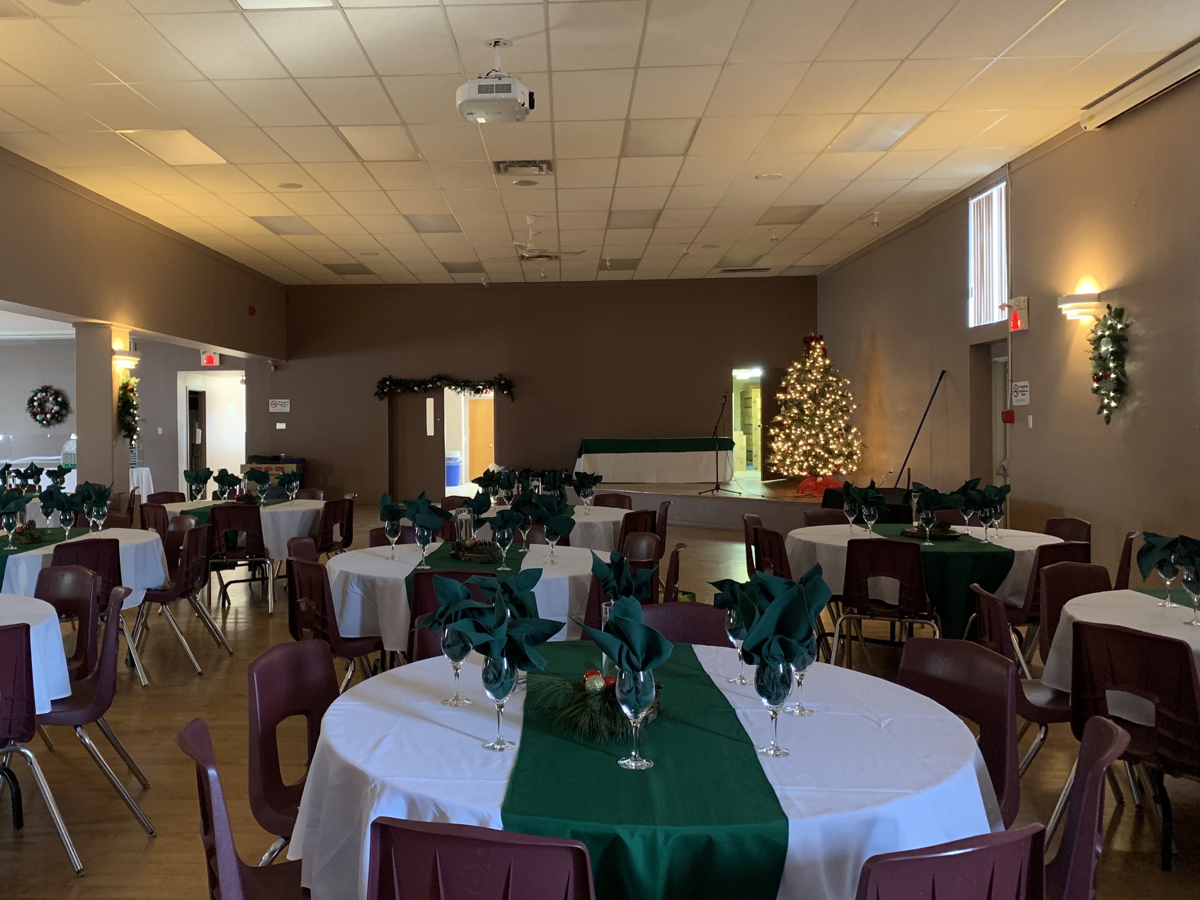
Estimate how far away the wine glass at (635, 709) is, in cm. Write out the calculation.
Edges: (635, 671), (635, 769)
Physical size ≈ 22.1 cm
Size in the image = 769 - 671 = 98 px
Focal length ≈ 900 px
Depth = focal length × physical size / size in the image = 900 × 22.1 / 98 = 203.0 cm
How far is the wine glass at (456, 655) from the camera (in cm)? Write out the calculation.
Edges: (456, 629), (456, 706)
Physical size ≈ 19.9 cm
Size in the image = 706 - 629 = 77 px
Depth = focal length × physical size / size in the image = 900 × 19.9 / 77 = 232.6 cm
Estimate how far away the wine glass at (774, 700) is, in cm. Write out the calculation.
Edges: (778, 665), (773, 757)
Physical size ≈ 21.0 cm
Size in the image = √((778 - 773)² + (757 - 665)²) = 92 px
Depth = focal length × physical size / size in the image = 900 × 21.0 / 92 = 205.4 cm
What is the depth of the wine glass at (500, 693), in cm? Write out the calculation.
Edges: (499, 657), (499, 751)
Physical size ≈ 21.9 cm
Size in the image = 751 - 657 = 94 px
Depth = focal length × physical size / size in the image = 900 × 21.9 / 94 = 209.7 cm
